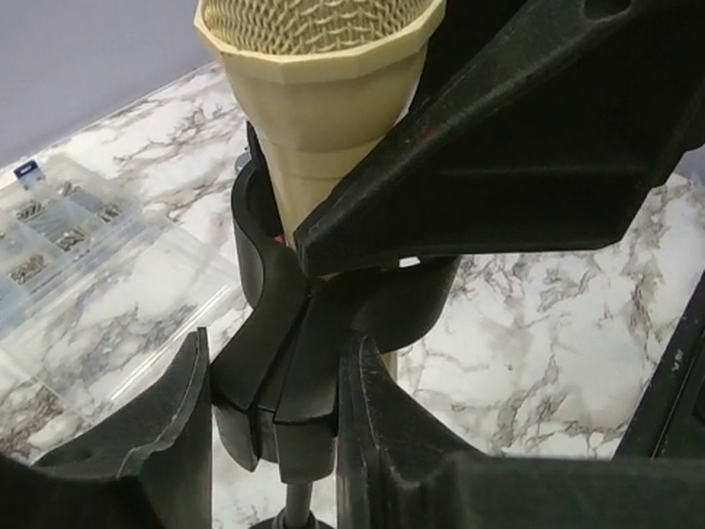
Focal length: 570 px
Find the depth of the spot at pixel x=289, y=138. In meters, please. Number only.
0.120
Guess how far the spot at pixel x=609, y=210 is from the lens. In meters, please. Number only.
0.143
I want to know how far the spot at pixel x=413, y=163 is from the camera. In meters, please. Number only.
0.120
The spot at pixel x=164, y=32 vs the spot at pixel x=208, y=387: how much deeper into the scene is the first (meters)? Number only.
0.675
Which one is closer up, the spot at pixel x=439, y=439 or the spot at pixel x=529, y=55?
spot at pixel x=439, y=439
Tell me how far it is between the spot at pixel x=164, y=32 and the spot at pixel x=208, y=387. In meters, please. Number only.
0.792
